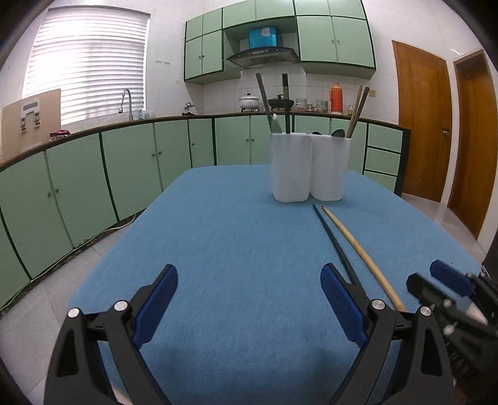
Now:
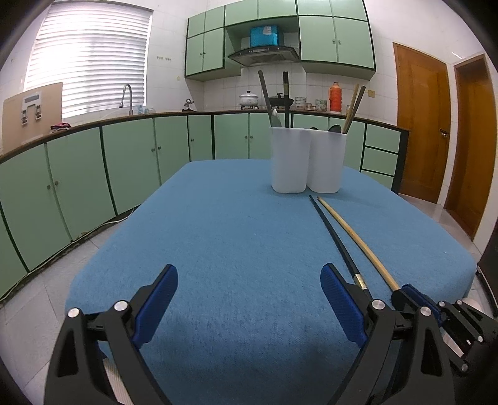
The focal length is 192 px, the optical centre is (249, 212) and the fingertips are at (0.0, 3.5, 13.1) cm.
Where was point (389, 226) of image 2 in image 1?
[394, 235]
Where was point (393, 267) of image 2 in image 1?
[397, 283]
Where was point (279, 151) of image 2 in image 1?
[280, 159]
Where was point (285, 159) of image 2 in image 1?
[286, 167]
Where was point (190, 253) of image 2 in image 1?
[191, 259]
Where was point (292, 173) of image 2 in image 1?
[293, 181]
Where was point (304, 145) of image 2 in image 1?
[306, 152]
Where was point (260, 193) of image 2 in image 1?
[262, 202]
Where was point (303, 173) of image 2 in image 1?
[305, 180]
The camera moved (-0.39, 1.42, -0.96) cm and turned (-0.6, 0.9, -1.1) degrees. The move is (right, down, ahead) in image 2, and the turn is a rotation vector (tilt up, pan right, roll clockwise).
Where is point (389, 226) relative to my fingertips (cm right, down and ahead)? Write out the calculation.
Same point in image 1: (394, 235)
Lens distortion: too large to triangulate
Depth by eye ≈ 24.4 cm
Right of the camera ≈ 22.3 cm
Down from the camera ≈ 2.2 cm
Offset = (right, down, depth) - fingertips = (22.3, 2.2, 24.4) - (0.0, 3.5, 13.1) = (22.3, -1.3, 11.3) cm
Between the fingers? no
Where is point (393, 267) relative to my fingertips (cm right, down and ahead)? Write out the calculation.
Same point in image 1: (397, 283)
Lens distortion: too large to triangulate
Depth by eye ≈ 16.5 cm
Right of the camera ≈ 16.5 cm
Down from the camera ≈ 6.3 cm
Offset = (right, down, depth) - fingertips = (16.5, 6.3, 16.5) - (0.0, 3.5, 13.1) = (16.5, 2.8, 3.4) cm
Between the fingers? no
